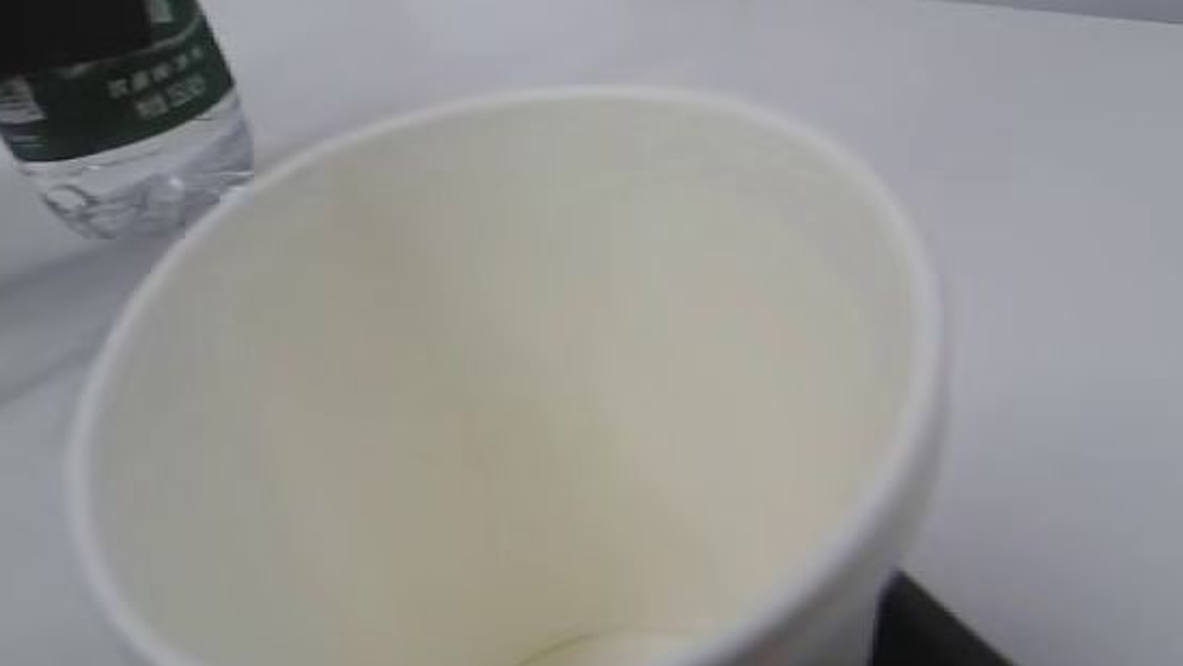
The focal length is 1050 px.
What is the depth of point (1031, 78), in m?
0.346
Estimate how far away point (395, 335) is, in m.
0.118
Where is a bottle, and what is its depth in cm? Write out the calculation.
Pixel: (132, 143)
Opposite edges: (22, 164), (211, 33)
Size in the image = √((211 - 22)² + (164 - 33)²) = 230 px
True size ≈ 6.9 cm
Distance from the camera = focal length · true size / size in the image = 1050 · 6.9 / 230 = 31.5 cm
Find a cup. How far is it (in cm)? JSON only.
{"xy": [505, 451], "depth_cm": 13.5}
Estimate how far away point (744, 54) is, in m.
0.417
